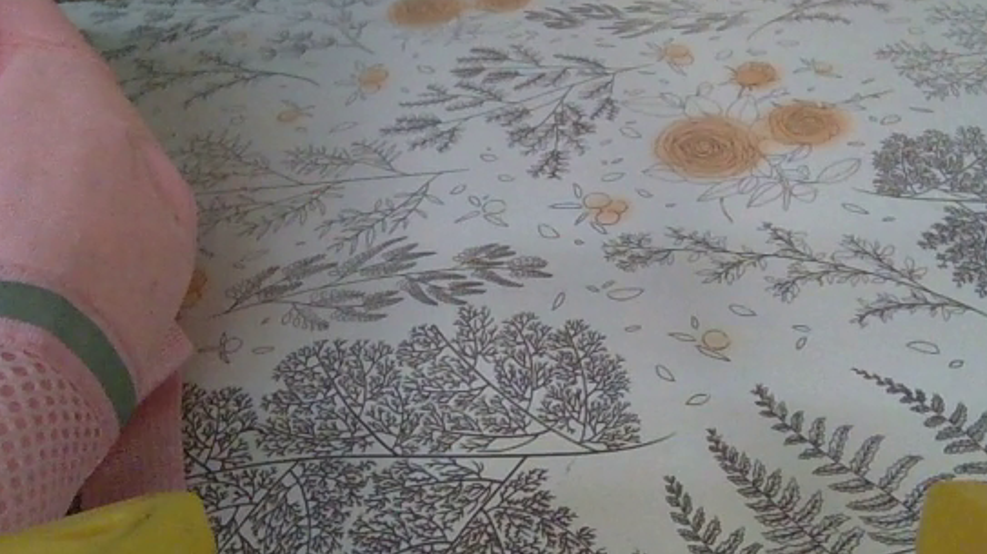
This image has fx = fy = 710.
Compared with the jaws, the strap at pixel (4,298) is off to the left.
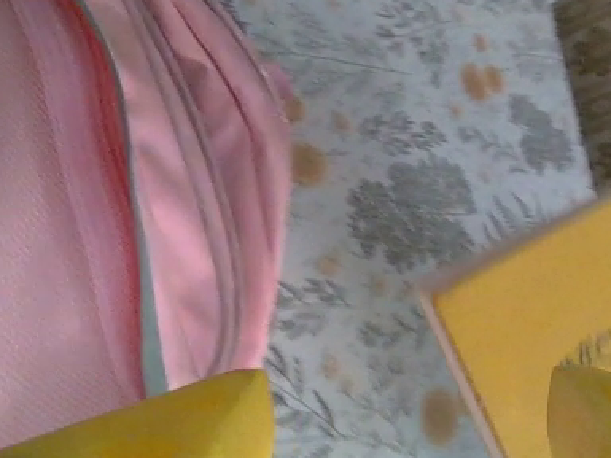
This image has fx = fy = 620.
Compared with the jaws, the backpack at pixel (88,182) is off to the left.
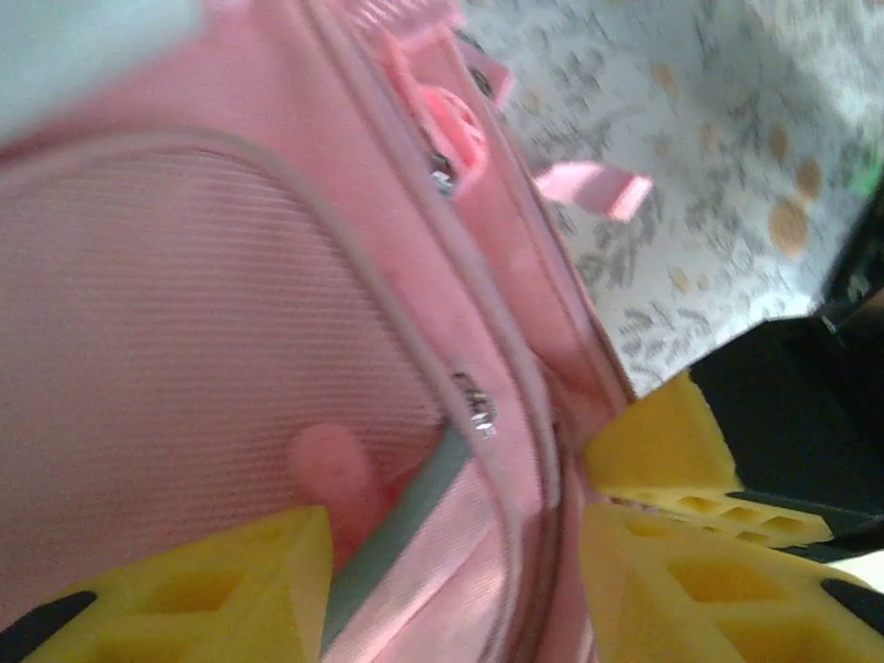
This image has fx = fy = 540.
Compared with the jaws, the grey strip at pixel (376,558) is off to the left.
